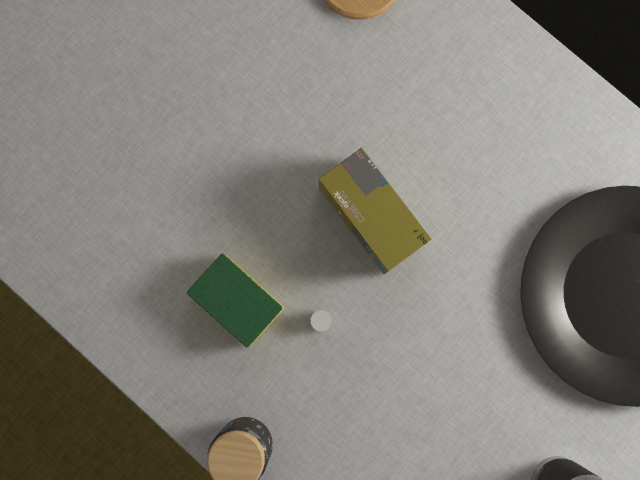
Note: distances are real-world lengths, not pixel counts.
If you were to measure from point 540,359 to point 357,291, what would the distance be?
235 mm

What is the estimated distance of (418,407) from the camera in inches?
34.89

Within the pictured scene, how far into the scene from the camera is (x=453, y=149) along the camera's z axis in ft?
3.006

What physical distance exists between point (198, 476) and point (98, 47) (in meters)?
1.125

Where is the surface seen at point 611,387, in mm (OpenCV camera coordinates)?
(345, 175, 873)

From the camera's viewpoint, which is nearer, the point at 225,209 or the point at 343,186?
the point at 343,186

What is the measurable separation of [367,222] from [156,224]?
10.46 inches

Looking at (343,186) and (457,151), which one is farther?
(457,151)

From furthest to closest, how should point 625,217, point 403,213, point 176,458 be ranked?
point 176,458, point 625,217, point 403,213

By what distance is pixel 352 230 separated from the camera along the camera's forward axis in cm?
88.1

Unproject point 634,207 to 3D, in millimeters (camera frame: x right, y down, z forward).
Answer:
(381, -39, 895)

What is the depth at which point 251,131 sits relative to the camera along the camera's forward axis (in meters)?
0.920

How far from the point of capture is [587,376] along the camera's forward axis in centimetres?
87.5

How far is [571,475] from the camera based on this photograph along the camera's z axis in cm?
78.8

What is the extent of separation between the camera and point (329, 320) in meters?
0.876

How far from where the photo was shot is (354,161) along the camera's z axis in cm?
84.4

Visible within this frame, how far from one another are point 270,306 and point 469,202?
0.276m

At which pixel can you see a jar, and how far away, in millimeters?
(240, 450), 781 millimeters

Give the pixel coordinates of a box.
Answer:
(373, 211)
